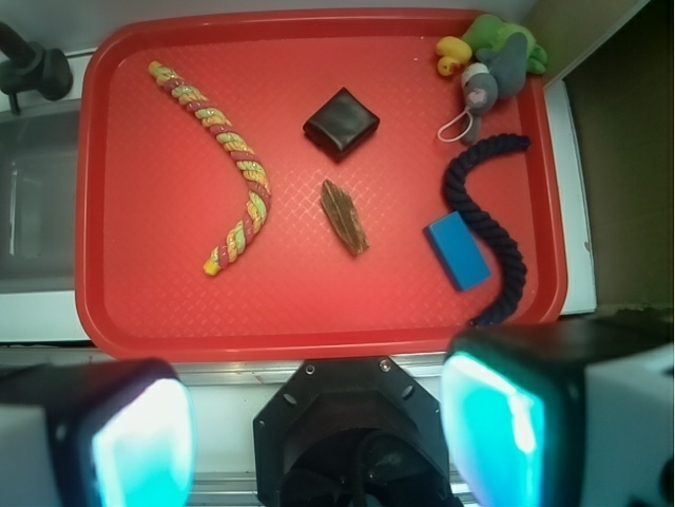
Does the width of the blue block at (459, 249) exceed 5 centimeters?
Options: Yes | No
No
So how long's the blue block at (459, 249)?
Options: 6.3 centimeters | 12.5 centimeters
6.3 centimeters
what depth is the plush toy at (495, 57) at
Options: 54.3 centimeters | 28.0 centimeters
28.0 centimeters
How far into the scene is the red tray at (316, 318), counting from the camera?
Options: 62.1 centimeters | 91.5 centimeters | 42.2 centimeters | 28.6 centimeters
28.6 centimeters
